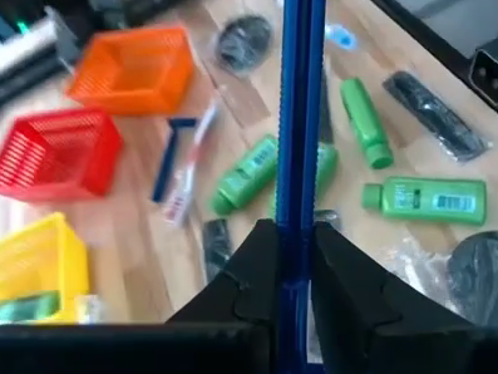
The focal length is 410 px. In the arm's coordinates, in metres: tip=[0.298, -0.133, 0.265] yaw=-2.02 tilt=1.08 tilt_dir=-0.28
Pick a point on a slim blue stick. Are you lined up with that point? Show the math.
Slim blue stick: at (290, 98)
Going straight down, the gripper lands at: (294, 249)
Offset right in the picture ≈ 0.009 m
Offset up in the picture ≈ 0.016 m
Picture right, in the arm's axes = (cos(yaw), sin(yaw)) = (cos(-2.02), sin(-2.02)) = (-0.434, -0.901)
Picture up, in the arm's axes = (-sin(yaw), cos(yaw)) = (0.901, -0.434)
Move = offset right × picture right + offset up × picture up = 0.009 × (-0.434, -0.901) + 0.016 × (0.901, -0.434) = (0.011, -0.015) m
New position = tip + move = (0.298, -0.133) + (0.011, -0.015) = (0.309, -0.148) m
Length of the move = √(0.011² + (-0.015)²) = 0.019 m
Lined up (within 0.02 m)? 0.019 < 0.02, so yes
